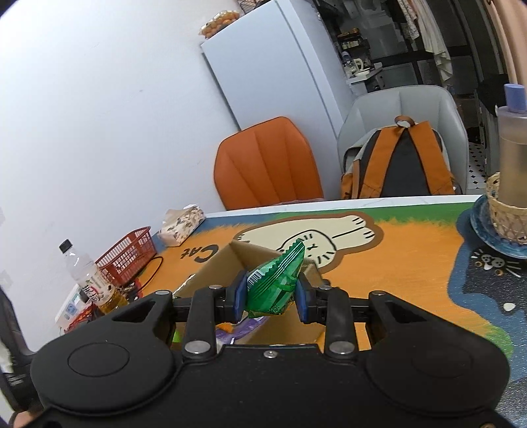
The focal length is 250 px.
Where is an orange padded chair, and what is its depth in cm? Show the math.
Pixel: (267, 165)
Endpoints: (213, 178), (313, 155)
Size in the image = √((313 − 213)² + (178 − 155)²) = 103 px
Actual size ≈ 47.1 cm
Distance from the camera = focal length × actual size ÷ size in the image = 250 × 47.1 ÷ 103 = 114.3 cm
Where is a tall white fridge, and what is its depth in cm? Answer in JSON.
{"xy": [273, 66], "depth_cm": 95.8}
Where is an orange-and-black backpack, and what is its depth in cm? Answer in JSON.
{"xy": [402, 161], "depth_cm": 61.3}
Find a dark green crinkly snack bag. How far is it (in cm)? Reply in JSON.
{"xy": [275, 281], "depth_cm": 12.6}
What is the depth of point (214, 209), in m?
1.140
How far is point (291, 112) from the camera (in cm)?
106.2
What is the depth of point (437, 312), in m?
0.227
